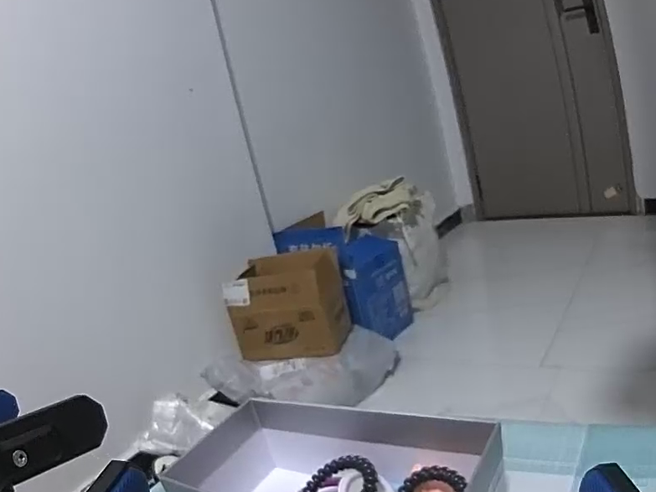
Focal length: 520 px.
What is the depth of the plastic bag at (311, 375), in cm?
131.9
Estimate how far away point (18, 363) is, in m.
0.862
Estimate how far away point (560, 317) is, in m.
1.434
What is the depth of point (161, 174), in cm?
114.5
